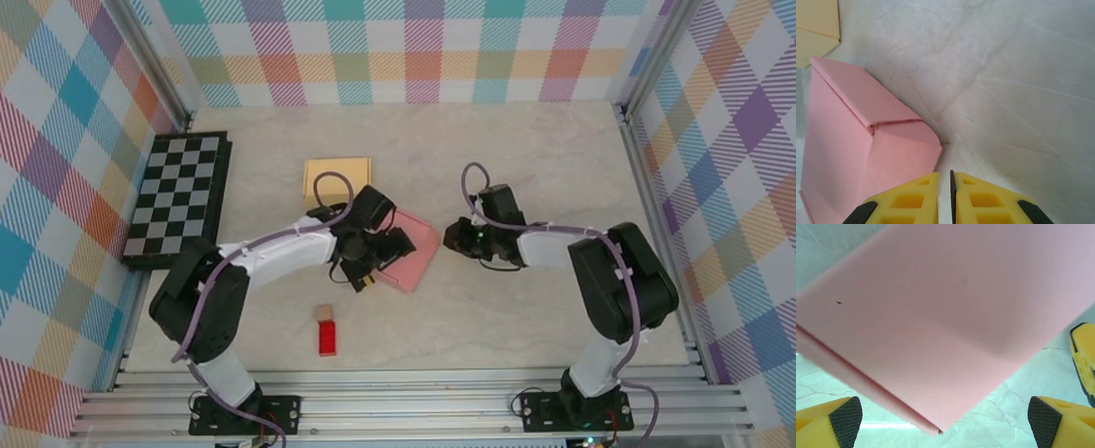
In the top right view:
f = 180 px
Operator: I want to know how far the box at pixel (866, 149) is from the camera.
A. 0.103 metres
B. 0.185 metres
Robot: A. 0.103 metres
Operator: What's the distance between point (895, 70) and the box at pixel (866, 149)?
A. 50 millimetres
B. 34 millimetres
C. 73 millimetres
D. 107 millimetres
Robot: C. 73 millimetres
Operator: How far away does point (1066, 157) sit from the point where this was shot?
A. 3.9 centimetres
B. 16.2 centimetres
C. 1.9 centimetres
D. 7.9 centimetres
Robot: D. 7.9 centimetres
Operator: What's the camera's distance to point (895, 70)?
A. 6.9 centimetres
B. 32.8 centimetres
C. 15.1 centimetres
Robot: C. 15.1 centimetres
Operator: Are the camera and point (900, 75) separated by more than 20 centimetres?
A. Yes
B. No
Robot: B. No
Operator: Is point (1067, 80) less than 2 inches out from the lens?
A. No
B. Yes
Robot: A. No
